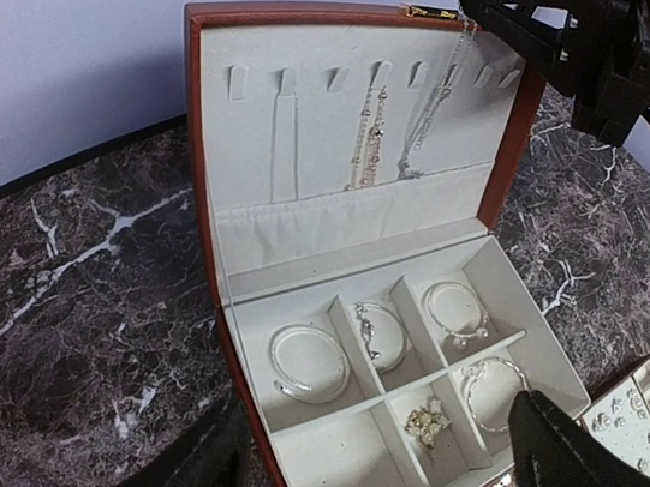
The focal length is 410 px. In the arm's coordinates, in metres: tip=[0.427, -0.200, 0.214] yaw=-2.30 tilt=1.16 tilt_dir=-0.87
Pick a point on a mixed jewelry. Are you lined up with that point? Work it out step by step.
Mixed jewelry: at (290, 385)
Spot straight below the gripper: (293, 465)
Error right in the picture: about -0.007 m
Error up in the picture: about 0.058 m
Picture right, in the arm's axes = (cos(yaw), sin(yaw)) = (cos(-2.30), sin(-2.30)) = (-0.666, -0.746)
Picture up, in the arm's axes = (-sin(yaw), cos(yaw)) = (0.746, -0.666)
Move = error right * picture right + error up * picture up = -0.007 * (-0.666, -0.746) + 0.058 * (0.746, -0.666) = (0.048, -0.033) m
New position = tip + move = (0.427, -0.200) + (0.048, -0.033) = (0.475, -0.233) m
Distance to move = sqrt(0.048^2 + (-0.033)^2) = 0.058 m
Lined up (within 0.02 m)? 0.058 >= 0.02, so no
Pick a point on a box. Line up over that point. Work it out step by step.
Box: at (364, 283)
Spot straight below the gripper: (293, 465)
Error right in the picture: about 0.036 m
Error up in the picture: about 0.129 m
Picture right, in the arm's axes = (cos(yaw), sin(yaw)) = (cos(-2.30), sin(-2.30)) = (-0.666, -0.746)
Picture up, in the arm's axes = (-sin(yaw), cos(yaw)) = (0.746, -0.666)
Move = error right * picture right + error up * picture up = 0.036 * (-0.666, -0.746) + 0.129 * (0.746, -0.666) = (0.072, -0.113) m
New position = tip + move = (0.427, -0.200) + (0.072, -0.113) = (0.499, -0.313) m
Distance to move = sqrt(0.072^2 + (-0.113)^2) = 0.134 m
Lined up to begin with (within 0.02 m)? 0.134 >= 0.02, so no
